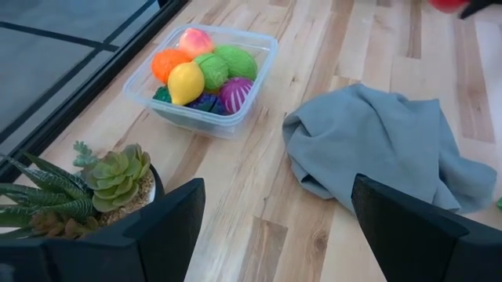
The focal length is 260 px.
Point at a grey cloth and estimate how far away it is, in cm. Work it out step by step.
Pixel: (363, 131)
Opposite edges: (286, 147), (457, 148)
Size in the image = sqrt((457 - 286)^2 + (148 - 147)^2) = 171 px
True size: about 19.3 cm
Distance = focal length * true size / size in the image = 260 * 19.3 / 171 = 29.3 cm
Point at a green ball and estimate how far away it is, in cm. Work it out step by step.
Pixel: (243, 66)
Opposite edges: (226, 44), (247, 77)
Size in the image = sqrt((247 - 226)^2 + (77 - 44)^2) = 39 px
True size: about 5.8 cm
Distance = focal length * true size / size in the image = 260 * 5.8 / 39 = 38.7 cm
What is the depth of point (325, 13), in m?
0.52
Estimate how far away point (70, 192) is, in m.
0.22
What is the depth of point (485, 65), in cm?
40.4
